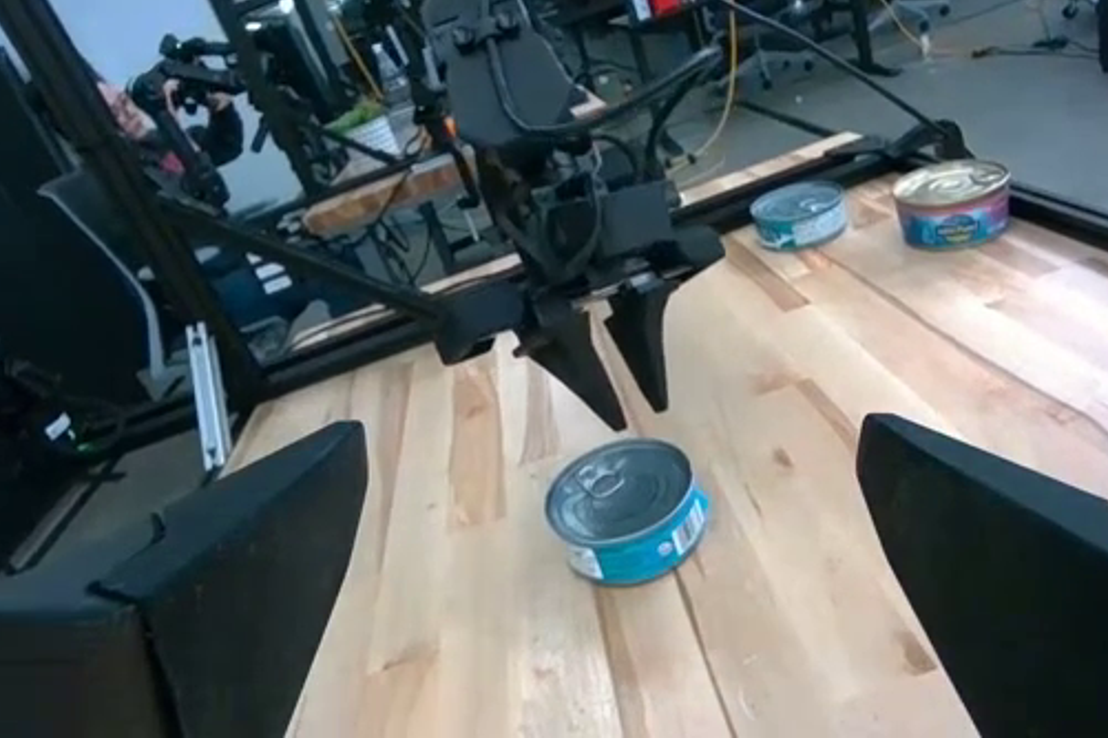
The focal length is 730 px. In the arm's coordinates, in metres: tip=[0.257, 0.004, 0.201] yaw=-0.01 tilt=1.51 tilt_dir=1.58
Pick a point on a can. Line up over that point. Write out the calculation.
Can: pixel (626, 511)
Where the gripper would land: below the picture
Gap right in the picture ≈ -0.043 m
Gap up in the picture ≈ 0.222 m
Picture right, in the arm's axes = (cos(yaw), sin(yaw)) = (cos(-0.01), sin(-0.01)) = (1.000, -0.010)
Picture up, in the arm's axes = (-sin(yaw), cos(yaw)) = (0.010, 1.000)
Move = gap right × picture right + gap up × picture up = -0.043 × (1.000, -0.010) + 0.222 × (0.010, 1.000) = (-0.041, 0.222) m
Goal = tip + move = (0.257, 0.004) + (-0.041, 0.222) = (0.216, 0.226) m
Length of the move = √((-0.041)² + 0.222²) = 0.226 m
Lined up to begin with (within 0.02 m)? 0.226 ≥ 0.02, so no
